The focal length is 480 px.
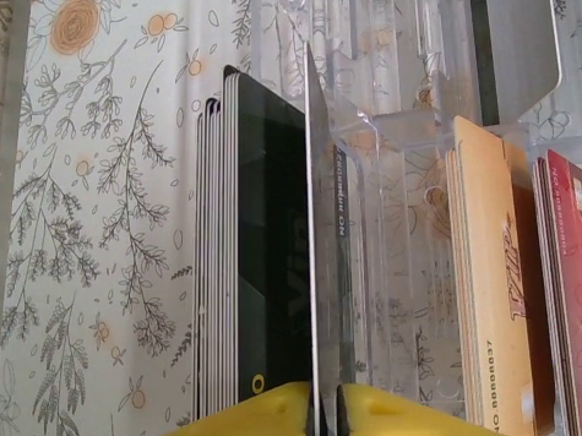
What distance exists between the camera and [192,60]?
27.0cm

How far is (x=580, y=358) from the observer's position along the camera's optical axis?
5.09 inches

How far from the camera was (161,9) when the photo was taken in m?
0.29

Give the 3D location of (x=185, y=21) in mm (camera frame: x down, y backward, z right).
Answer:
(-112, -277, -60)

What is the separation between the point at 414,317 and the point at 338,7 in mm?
155

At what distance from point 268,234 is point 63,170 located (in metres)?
0.23

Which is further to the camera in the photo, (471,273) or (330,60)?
(330,60)

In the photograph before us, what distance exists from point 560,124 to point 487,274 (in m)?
0.10

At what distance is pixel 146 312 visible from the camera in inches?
9.88

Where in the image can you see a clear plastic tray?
(413,60)

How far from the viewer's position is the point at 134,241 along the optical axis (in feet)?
0.86

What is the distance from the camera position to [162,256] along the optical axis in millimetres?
253

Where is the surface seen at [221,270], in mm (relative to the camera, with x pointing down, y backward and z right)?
(11, -101, -14)

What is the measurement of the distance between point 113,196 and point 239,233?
0.20 meters

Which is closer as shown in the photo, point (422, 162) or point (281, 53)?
point (422, 162)

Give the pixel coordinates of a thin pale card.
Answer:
(311,217)

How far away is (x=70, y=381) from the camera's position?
26.2cm

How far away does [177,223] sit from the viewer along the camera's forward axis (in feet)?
0.83

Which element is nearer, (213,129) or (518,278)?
(213,129)
